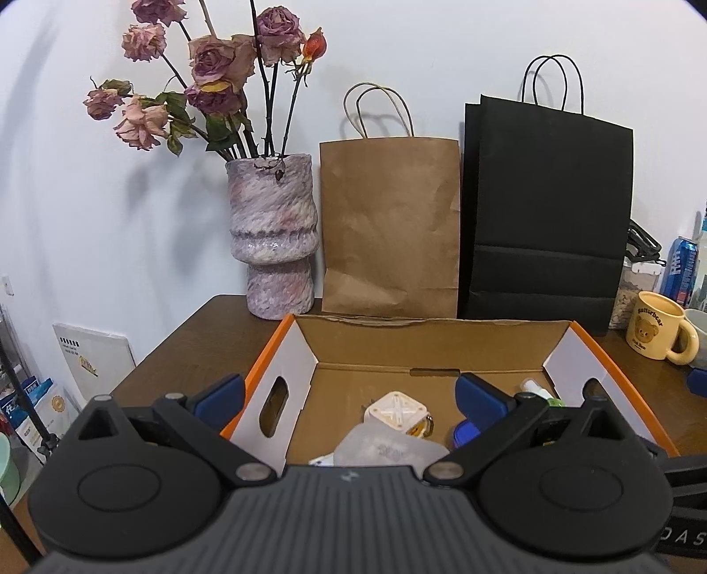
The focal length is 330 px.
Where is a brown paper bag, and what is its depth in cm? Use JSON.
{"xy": [389, 225], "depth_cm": 46.5}
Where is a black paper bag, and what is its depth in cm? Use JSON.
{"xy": [546, 217], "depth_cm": 38.2}
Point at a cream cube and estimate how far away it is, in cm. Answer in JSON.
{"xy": [396, 409], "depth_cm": 26.9}
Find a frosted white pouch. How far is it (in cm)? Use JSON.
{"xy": [389, 448], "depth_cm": 17.3}
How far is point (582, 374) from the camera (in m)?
0.28
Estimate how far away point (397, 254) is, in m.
0.47
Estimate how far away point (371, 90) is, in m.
0.45
